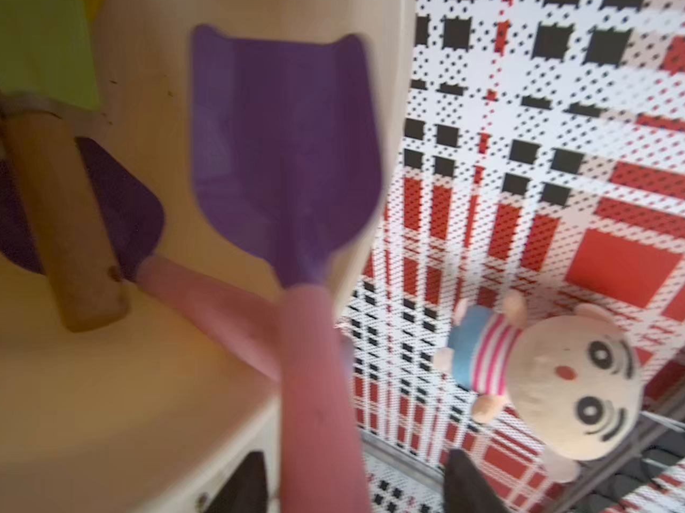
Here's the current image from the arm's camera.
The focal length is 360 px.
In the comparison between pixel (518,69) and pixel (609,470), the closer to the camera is pixel (518,69).
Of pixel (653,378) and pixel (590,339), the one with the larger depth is pixel (653,378).
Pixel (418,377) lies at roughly 637 mm from the camera.
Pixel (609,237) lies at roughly 304 mm from the camera.
